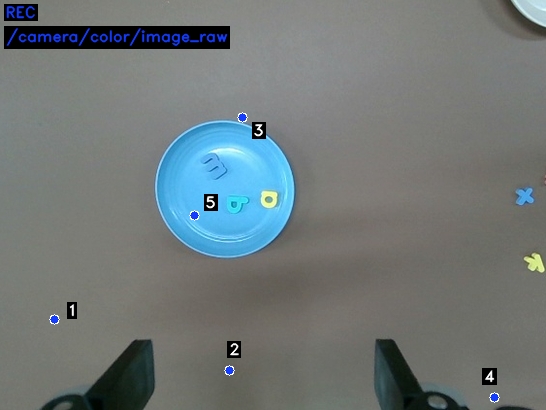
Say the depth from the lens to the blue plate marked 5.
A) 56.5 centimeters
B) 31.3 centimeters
A

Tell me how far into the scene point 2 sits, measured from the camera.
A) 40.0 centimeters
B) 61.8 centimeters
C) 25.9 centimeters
B

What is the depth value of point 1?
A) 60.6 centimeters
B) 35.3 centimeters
A

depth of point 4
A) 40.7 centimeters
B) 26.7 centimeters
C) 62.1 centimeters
C

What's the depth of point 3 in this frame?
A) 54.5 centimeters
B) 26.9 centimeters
A

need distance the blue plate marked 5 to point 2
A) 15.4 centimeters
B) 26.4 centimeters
B

